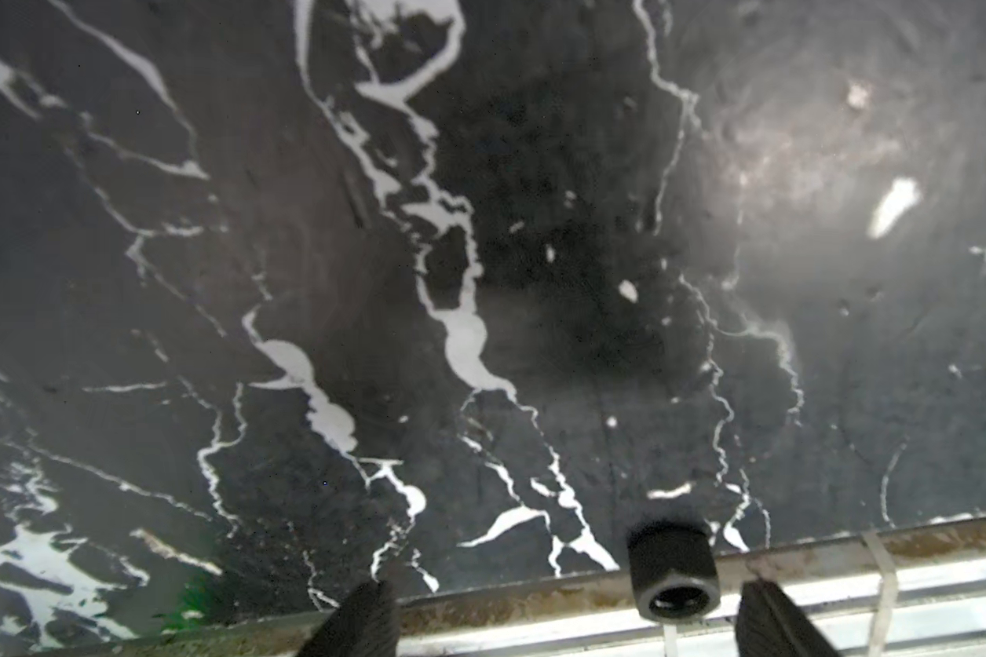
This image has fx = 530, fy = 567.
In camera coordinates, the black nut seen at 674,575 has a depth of 5 in.
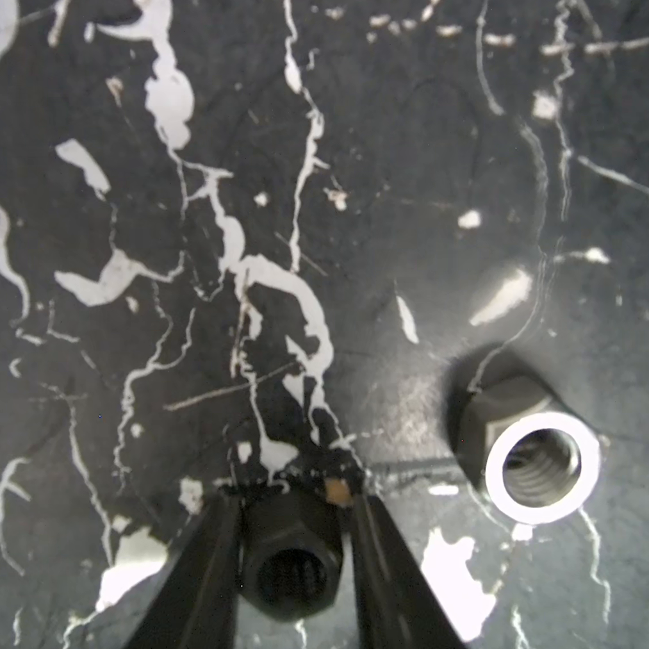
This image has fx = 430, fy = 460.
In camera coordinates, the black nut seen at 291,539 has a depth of 3 in.
